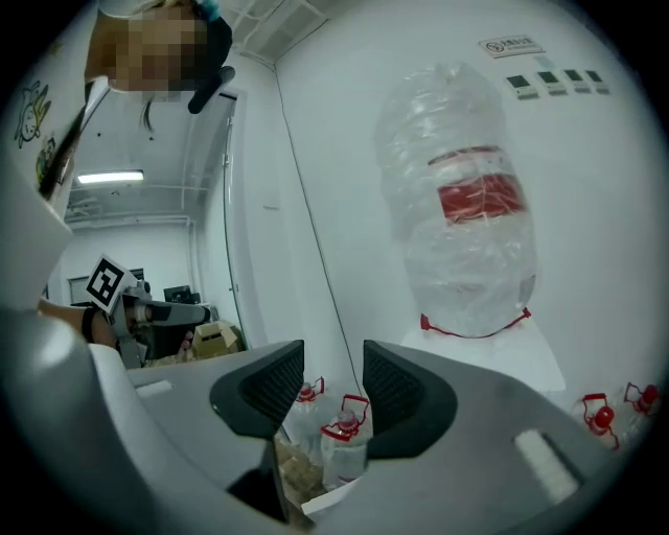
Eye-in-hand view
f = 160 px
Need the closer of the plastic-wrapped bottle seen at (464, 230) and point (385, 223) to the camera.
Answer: The plastic-wrapped bottle seen at (464, 230)
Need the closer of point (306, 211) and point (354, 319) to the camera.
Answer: Point (354, 319)
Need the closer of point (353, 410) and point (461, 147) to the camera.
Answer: Point (461, 147)
